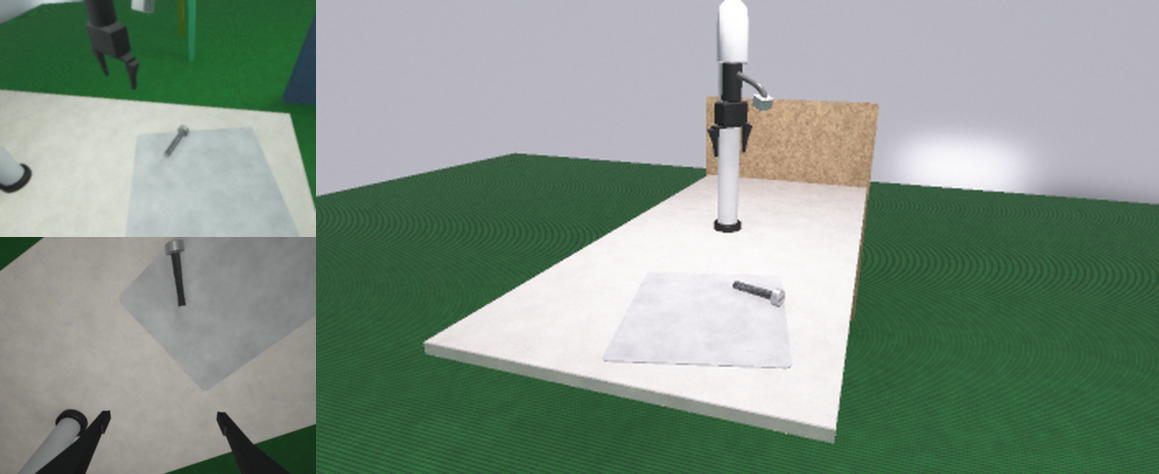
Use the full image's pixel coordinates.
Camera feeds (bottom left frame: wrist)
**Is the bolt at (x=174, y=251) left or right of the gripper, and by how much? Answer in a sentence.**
I'd say 2.1 cm to the right.

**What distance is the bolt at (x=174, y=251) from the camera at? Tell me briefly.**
Approximately 32.3 cm.

